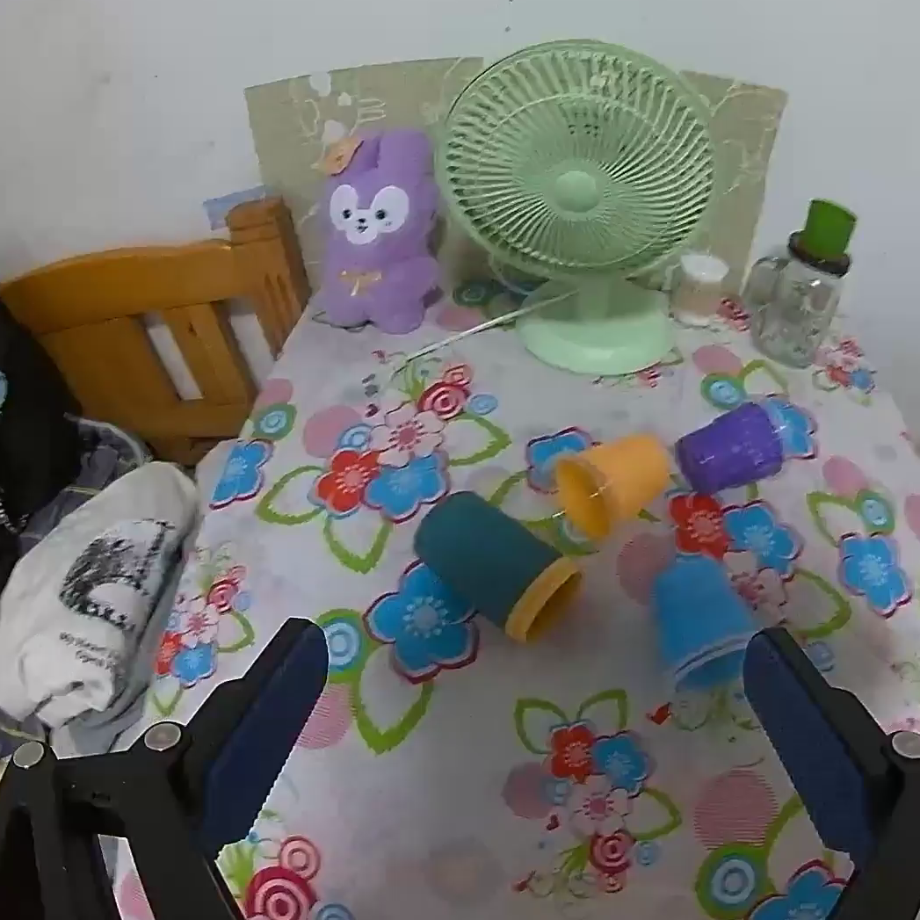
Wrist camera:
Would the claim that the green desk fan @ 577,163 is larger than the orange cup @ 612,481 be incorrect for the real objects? no
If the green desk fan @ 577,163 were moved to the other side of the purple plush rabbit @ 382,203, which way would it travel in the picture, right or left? left
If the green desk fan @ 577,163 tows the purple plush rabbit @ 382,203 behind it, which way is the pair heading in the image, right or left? right
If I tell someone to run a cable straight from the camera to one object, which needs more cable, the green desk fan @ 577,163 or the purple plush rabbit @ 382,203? the purple plush rabbit
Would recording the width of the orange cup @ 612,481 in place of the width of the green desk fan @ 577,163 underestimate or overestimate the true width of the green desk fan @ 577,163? underestimate
